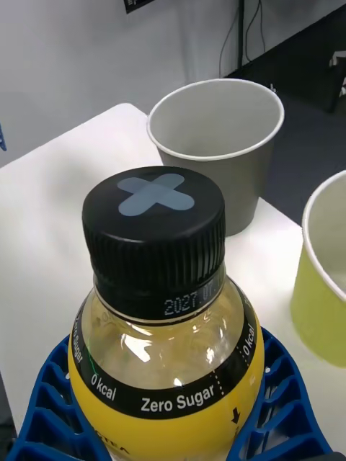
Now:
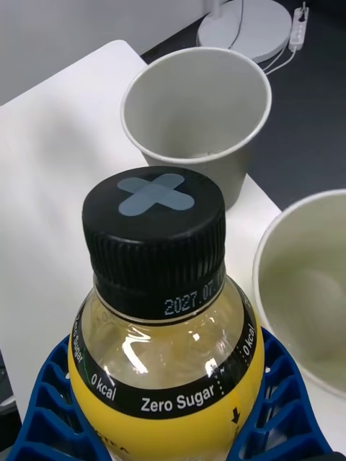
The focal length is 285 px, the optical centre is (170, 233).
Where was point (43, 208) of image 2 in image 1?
[55, 242]
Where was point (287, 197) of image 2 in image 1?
hidden
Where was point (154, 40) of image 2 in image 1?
hidden
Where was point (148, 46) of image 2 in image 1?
hidden
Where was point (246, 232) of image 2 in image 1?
[267, 248]
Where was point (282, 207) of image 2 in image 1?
hidden
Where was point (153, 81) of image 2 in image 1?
[172, 108]
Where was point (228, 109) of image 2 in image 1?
[238, 135]
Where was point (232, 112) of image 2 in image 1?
[242, 136]
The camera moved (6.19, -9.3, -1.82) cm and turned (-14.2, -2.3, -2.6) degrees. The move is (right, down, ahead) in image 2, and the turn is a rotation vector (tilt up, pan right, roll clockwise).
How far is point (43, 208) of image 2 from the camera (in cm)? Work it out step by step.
In image 1: (55, 242)
Lens distortion: small
Without the rotation = (55, 242) rotated by (14.2, 2.3, 2.6) degrees = (67, 166)
Disparity in y = 166 - 208 = -42 px
Pixels from centre = 166 - 233 = -67 px
Depth = (focal length * move down - pixels from centre * move ahead) / disparity = (285 * (-9.3) - (-67) * (-1.82)) / (-42) = (-2650.5 - 121.94) / (-42) = -2772.44 / (-42) = 66.0 cm
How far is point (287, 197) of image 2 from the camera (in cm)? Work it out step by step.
In image 1: hidden, so can't triangulate
Depth: about 134.9 cm
